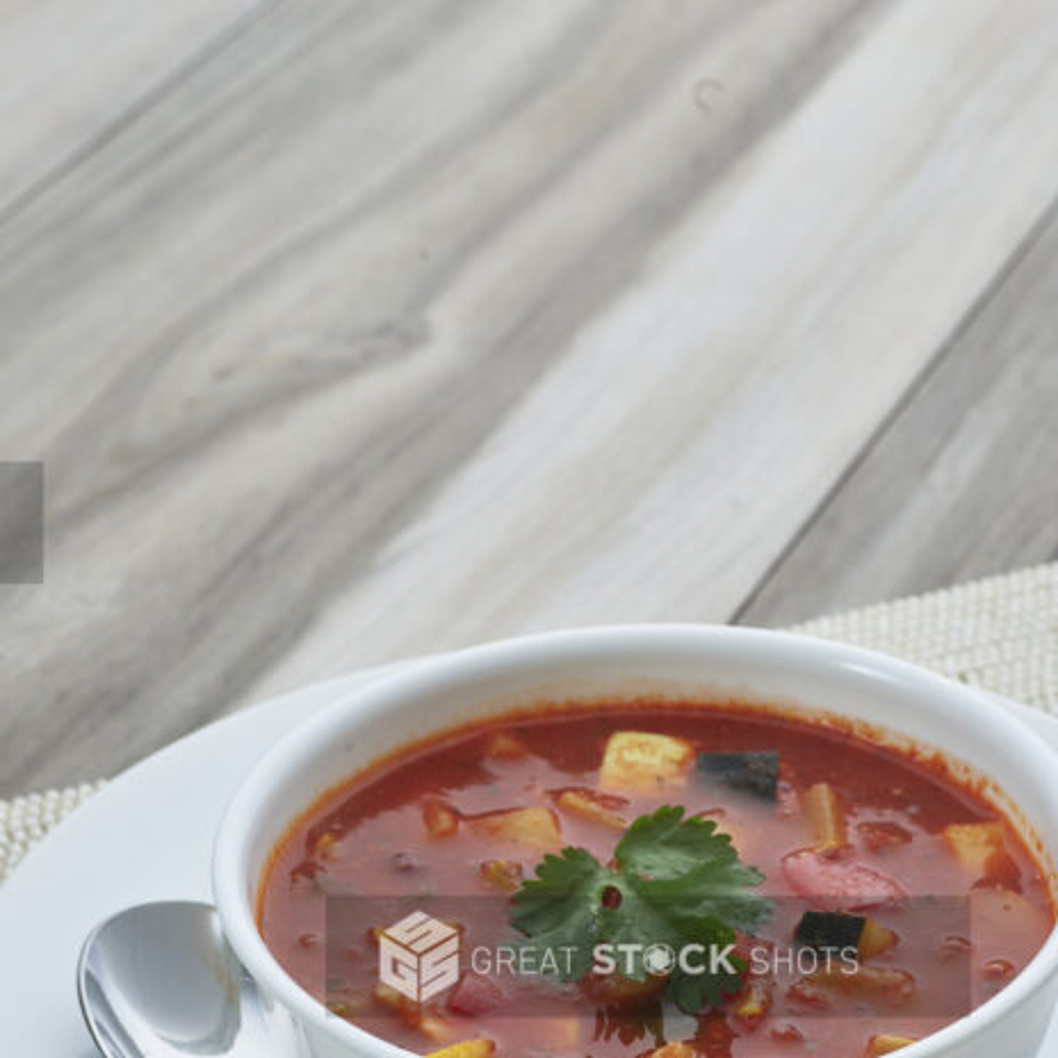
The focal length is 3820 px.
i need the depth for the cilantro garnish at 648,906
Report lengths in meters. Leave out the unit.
0.70
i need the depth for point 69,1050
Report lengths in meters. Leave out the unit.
0.73
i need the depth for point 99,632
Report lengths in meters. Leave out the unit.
0.94
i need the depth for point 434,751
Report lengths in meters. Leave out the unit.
0.77
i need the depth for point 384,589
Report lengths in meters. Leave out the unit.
0.96
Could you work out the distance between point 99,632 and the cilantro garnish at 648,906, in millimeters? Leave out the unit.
281
